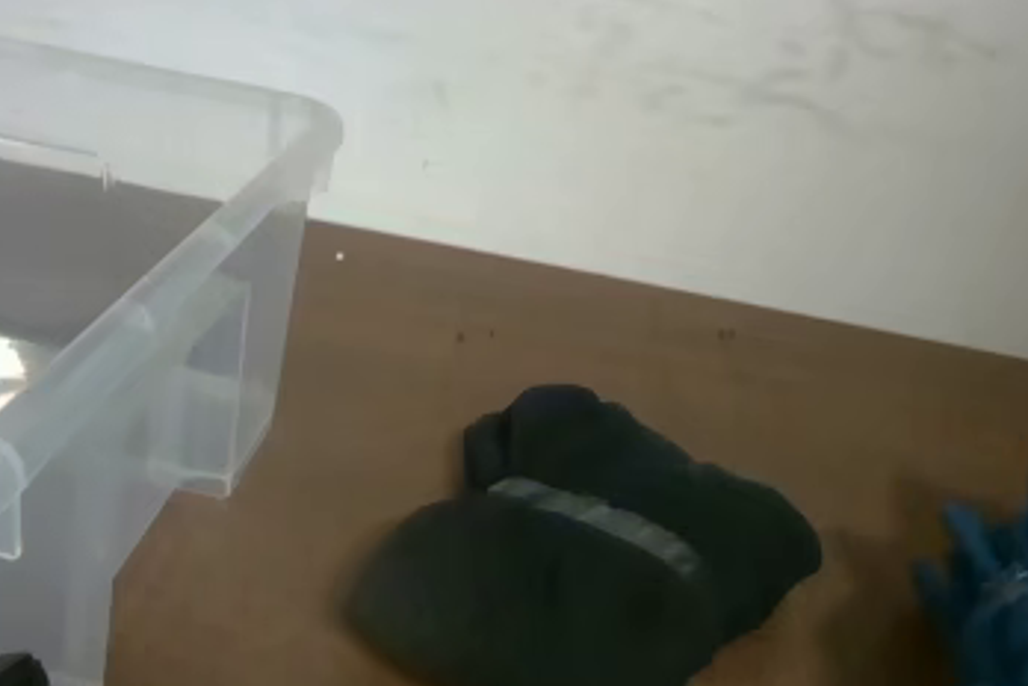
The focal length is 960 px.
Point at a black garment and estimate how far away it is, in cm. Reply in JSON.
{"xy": [533, 595], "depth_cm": 30.0}
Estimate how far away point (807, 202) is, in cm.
61.1
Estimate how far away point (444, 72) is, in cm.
58.7
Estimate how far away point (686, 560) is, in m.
0.320
